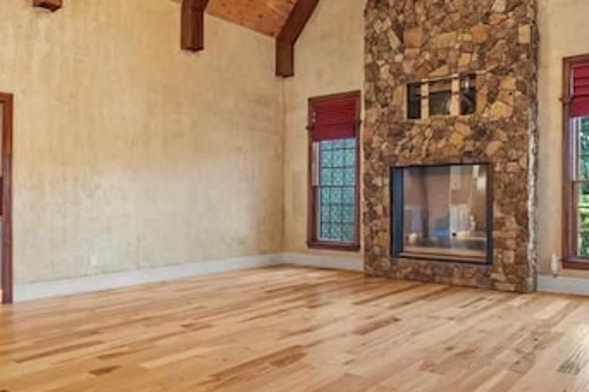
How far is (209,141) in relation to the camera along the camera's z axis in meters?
7.05

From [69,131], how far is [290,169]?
345 cm

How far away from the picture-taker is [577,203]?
5.40 metres

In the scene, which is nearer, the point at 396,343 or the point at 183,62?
the point at 396,343

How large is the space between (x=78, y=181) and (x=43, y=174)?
1.24 feet

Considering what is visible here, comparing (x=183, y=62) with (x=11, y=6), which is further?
(x=183, y=62)

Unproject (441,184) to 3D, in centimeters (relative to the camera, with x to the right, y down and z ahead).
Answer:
(183, -14, 626)

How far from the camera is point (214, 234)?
23.3 feet

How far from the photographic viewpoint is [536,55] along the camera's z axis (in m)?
5.51

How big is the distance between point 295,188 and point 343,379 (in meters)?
5.27

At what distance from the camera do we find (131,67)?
6.21 meters

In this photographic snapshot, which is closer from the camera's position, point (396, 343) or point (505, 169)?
point (396, 343)

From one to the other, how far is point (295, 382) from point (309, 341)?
81 cm

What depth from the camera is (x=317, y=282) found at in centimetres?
618

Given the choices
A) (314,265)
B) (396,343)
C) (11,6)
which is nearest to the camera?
(396,343)

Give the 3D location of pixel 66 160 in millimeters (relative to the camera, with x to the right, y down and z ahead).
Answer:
(-2498, -390, 5620)

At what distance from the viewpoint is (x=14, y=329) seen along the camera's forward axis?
4112 millimetres

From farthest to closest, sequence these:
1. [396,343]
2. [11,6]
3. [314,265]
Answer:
1. [314,265]
2. [11,6]
3. [396,343]

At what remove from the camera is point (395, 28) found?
21.3 feet

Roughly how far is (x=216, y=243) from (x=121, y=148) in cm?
187

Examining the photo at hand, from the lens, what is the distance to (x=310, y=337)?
12.4 ft

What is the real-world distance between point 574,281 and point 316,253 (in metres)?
3.57

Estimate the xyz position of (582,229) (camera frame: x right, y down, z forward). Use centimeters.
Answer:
(310, 36, 539)
